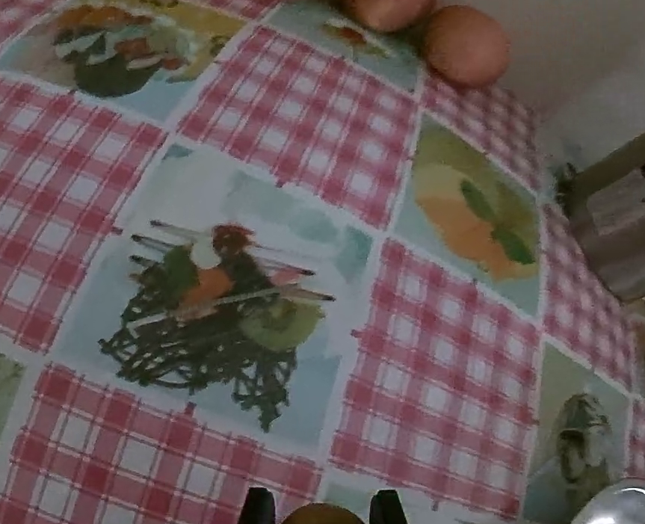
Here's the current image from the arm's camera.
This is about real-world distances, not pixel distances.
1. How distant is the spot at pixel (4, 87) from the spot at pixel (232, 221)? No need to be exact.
15 centimeters
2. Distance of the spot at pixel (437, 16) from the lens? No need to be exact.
32 centimeters
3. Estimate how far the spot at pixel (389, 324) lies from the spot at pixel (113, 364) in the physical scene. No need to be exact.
13 centimeters
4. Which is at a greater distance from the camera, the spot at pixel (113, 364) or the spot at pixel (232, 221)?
The spot at pixel (232, 221)
